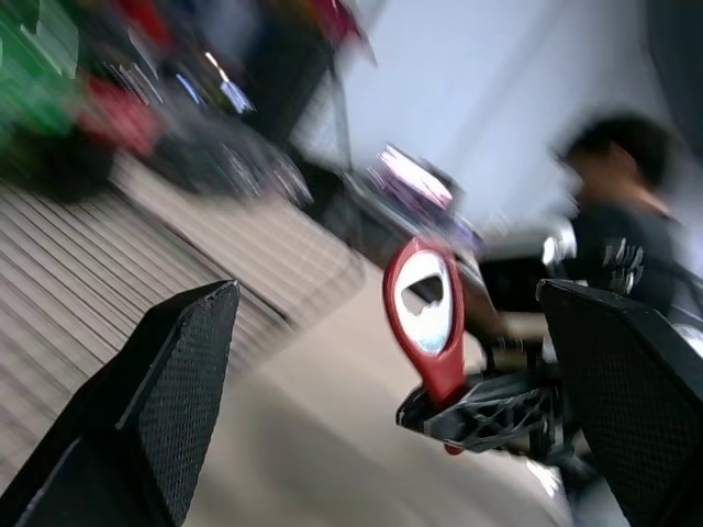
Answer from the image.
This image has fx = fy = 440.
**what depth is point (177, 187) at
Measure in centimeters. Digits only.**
46.8

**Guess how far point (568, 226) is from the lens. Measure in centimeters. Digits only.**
20.5

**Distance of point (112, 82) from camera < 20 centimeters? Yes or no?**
No

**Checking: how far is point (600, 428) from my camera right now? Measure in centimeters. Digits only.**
7.7

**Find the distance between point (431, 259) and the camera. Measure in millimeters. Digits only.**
167

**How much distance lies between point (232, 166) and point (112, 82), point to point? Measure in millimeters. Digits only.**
244

